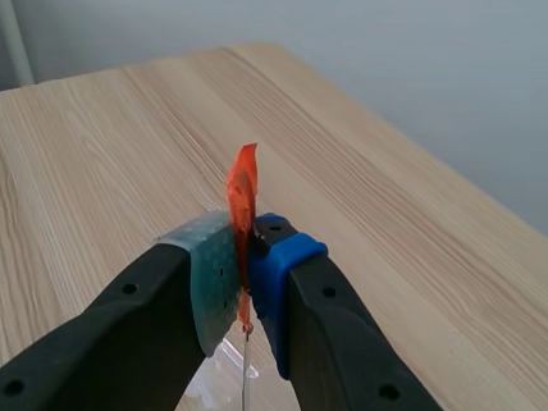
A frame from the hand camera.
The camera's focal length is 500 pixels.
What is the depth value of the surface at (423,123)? 98.9 centimeters or so.
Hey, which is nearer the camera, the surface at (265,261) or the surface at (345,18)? The surface at (265,261) is closer.
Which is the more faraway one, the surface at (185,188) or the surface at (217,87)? The surface at (217,87) sits farther back.
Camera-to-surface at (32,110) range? Its depth is about 58.9 centimeters.
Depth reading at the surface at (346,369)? About 6.7 centimeters from the camera.
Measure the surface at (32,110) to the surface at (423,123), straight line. The distance is about 70.2 centimeters.
